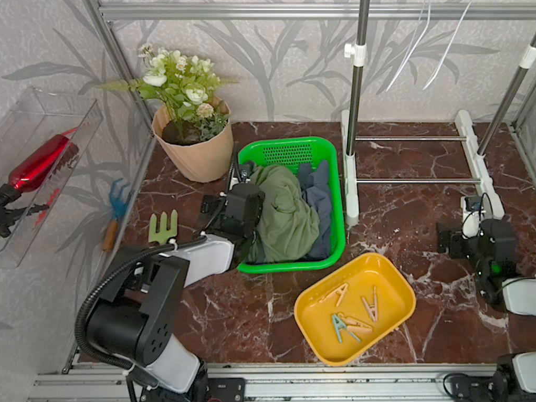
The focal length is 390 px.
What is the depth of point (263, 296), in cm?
88.4
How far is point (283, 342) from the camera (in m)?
0.824
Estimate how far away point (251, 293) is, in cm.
88.9
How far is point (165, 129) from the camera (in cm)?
104.5
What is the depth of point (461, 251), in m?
0.859
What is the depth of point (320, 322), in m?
0.841
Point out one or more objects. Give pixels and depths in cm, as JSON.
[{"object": "red spray bottle", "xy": [46, 160], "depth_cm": 68.6}, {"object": "yellow plastic tray", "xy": [356, 302], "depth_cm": 86.4}, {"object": "white flower plant pot", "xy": [190, 111], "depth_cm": 96.8}]
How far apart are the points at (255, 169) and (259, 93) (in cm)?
28.6
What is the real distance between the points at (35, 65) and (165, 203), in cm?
43.7
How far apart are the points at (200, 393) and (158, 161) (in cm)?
67.2
